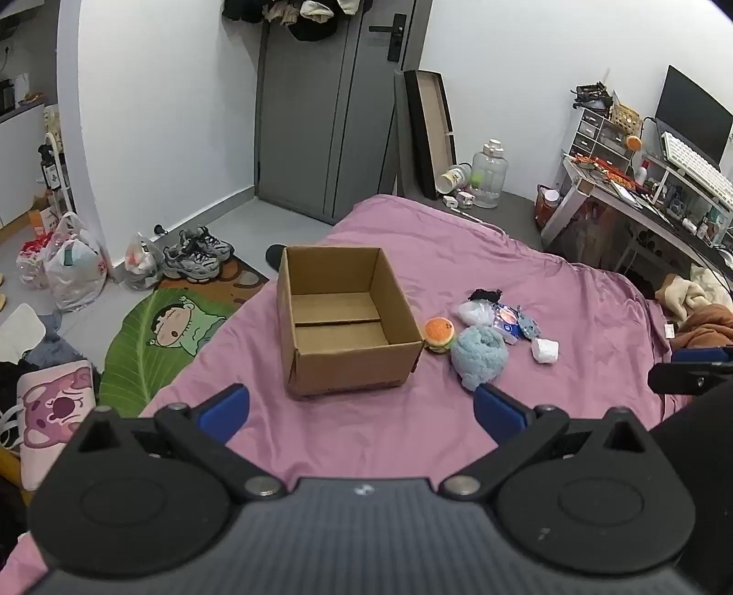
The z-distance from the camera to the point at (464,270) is 0.696 m.
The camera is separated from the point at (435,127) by 1.094 m.
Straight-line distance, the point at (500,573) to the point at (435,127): 1.281 m.
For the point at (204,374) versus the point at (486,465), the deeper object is the point at (204,374).
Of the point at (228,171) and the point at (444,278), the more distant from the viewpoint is the point at (228,171).
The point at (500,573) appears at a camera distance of 0.036 m.
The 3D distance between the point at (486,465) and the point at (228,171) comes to 1.798 m.
